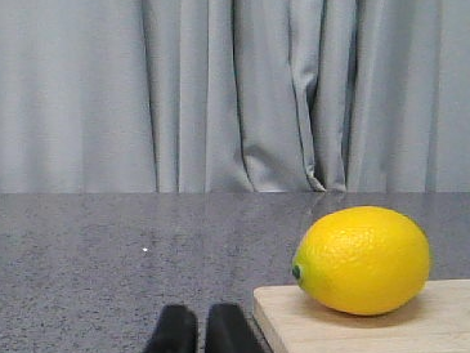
Please check if the lemon's width goes beyond 0.04 m.
Yes.
Please tell me the depth of the lemon as seen from the camera. Measure in meters.
0.364 m.
